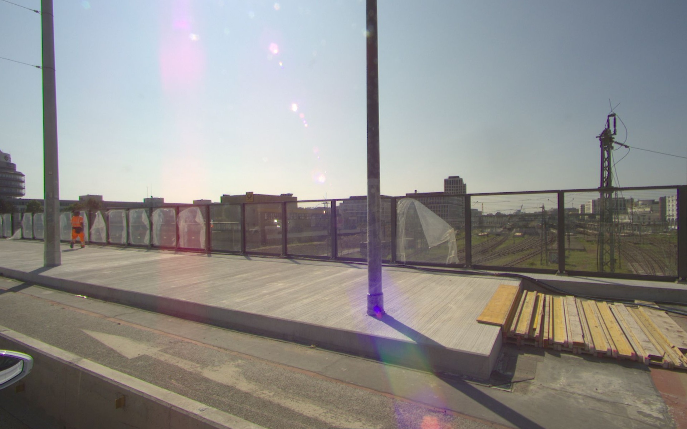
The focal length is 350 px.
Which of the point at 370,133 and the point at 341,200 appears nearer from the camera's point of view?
the point at 370,133

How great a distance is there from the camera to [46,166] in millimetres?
10854

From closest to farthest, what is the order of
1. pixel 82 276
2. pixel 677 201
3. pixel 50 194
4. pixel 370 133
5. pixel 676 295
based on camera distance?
pixel 370 133 → pixel 676 295 → pixel 677 201 → pixel 82 276 → pixel 50 194

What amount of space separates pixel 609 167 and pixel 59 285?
69.4ft

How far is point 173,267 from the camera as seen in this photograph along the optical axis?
32.7ft

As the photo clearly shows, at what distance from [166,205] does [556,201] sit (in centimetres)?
1469

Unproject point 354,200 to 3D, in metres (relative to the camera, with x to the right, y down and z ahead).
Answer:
(0.31, -0.60, 10.49)

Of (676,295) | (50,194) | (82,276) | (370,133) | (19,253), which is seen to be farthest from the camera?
(19,253)

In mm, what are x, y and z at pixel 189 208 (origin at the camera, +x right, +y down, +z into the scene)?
(-6401, -477, 14579)

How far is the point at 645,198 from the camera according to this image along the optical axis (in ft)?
23.3

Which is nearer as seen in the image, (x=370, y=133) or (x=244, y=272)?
(x=370, y=133)

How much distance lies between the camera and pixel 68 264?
1091cm

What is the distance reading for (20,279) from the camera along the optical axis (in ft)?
32.4

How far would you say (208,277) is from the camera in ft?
27.0

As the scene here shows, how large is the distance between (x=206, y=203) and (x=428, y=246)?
9.17m

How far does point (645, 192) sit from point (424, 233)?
467 cm

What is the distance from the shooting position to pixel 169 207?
15119 mm

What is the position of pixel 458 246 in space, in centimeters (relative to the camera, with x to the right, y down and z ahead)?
(296, 64, 905)

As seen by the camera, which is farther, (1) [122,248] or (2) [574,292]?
(1) [122,248]

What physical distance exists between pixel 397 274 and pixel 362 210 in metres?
2.67

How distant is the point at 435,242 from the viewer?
9.20m

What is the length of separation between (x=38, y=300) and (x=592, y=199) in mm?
11529

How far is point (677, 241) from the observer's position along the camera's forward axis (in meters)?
6.80
